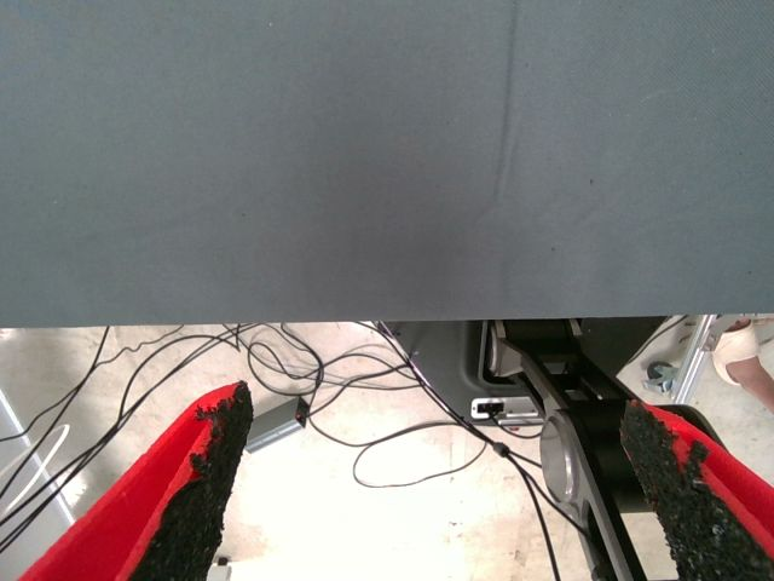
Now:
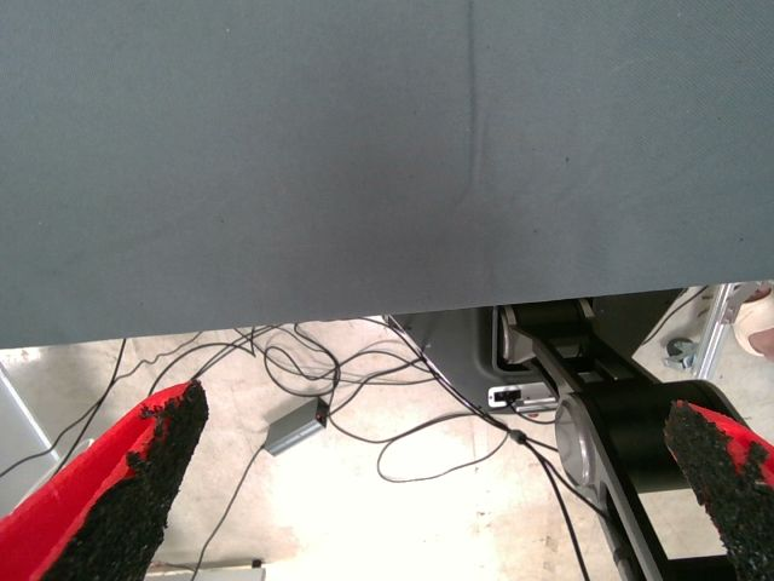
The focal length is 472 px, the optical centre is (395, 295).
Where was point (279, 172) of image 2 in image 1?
[307, 170]
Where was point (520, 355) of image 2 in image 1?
[507, 368]
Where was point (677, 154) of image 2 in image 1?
[697, 185]
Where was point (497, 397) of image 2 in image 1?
[480, 409]
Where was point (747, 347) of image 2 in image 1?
[724, 376]
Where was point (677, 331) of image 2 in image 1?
[658, 355]
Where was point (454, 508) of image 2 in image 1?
[426, 517]
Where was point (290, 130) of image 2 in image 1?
[322, 129]
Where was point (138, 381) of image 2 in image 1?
[117, 369]
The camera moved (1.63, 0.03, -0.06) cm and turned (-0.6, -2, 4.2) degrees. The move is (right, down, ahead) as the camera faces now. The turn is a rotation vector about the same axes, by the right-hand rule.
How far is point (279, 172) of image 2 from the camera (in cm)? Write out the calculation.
Same point in image 1: (307, 170)
Lens distortion: small
Corrected for the turn = (307, 170) rotated by (0.6, 2, -4.2) degrees = (315, 172)
Disparity in x = 315 - 279 = 36 px
Pixels from centre = 315 - 395 = -80 px
Depth = (focal length * move right - pixels from centre * move ahead) / disparity = (472 * 1.63 - (-80) * (-0.06)) / 36 = (769.36 - 4.8) / 36 = 764.56 / 36 = 21.2 cm
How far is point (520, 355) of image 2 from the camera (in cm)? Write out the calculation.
Same point in image 1: (507, 368)
Lens distortion: small
Corrected for the turn = (507, 368) rotated by (0.6, 2, -4.2) degrees = (529, 355)
Disparity in x = 529 - 520 = 9 px, too small to triangulate
Estimated depth: about 88.8 cm
